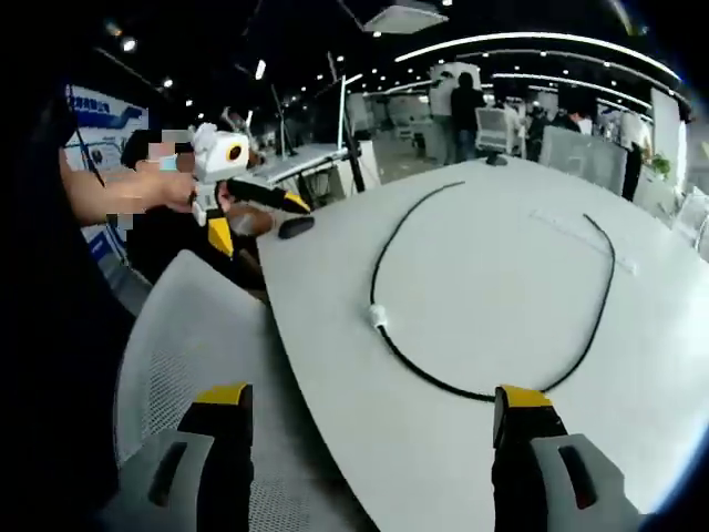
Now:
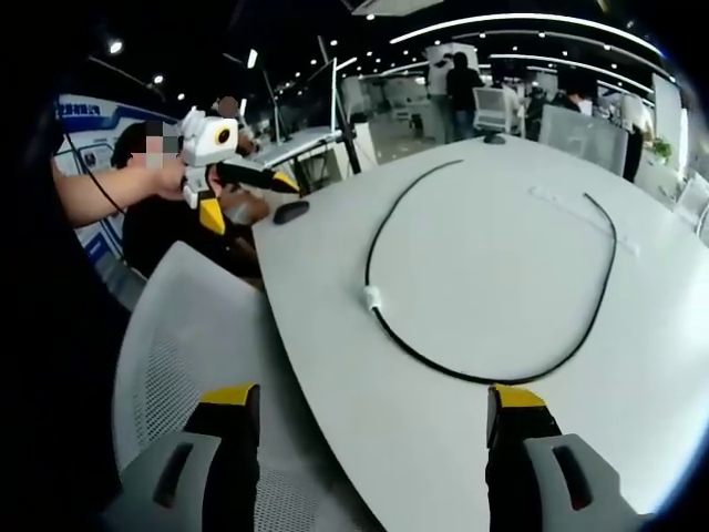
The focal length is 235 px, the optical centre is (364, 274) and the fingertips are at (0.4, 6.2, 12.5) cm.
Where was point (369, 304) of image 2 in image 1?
[374, 323]
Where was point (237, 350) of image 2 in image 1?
[241, 361]
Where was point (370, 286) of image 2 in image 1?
[376, 305]
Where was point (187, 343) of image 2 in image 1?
[193, 351]
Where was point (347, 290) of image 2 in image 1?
[352, 309]
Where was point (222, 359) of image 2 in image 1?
[225, 370]
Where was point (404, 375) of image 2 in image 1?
[408, 392]
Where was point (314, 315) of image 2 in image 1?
[318, 331]
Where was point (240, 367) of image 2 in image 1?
[244, 376]
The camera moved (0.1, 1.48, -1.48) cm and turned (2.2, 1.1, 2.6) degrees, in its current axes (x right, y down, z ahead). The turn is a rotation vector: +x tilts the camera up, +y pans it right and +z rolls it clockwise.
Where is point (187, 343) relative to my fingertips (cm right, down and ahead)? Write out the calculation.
Same point in image 1: (193, 351)
Lens distortion: too large to triangulate
Depth by eye ≈ 20.9 cm
Right of the camera ≈ -20.8 cm
Down from the camera ≈ 8.0 cm
From the fingertips = (right, down, depth) − fingertips = (-20.8, 8.0, 20.9) − (0.4, 6.2, 12.5) = (-21.2, 1.8, 8.4) cm
Between the fingers? no
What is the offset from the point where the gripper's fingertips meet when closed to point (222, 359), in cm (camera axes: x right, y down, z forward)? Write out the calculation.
Same point in image 1: (225, 370)
Lens distortion: too large to triangulate
Depth by eye ≈ 23.5 cm
Right of the camera ≈ -17.5 cm
Down from the camera ≈ 10.4 cm
From the fingertips = (right, down, depth) − fingertips = (-17.5, 10.4, 23.5) − (0.4, 6.2, 12.5) = (-17.9, 4.2, 11.0) cm
Between the fingers? no
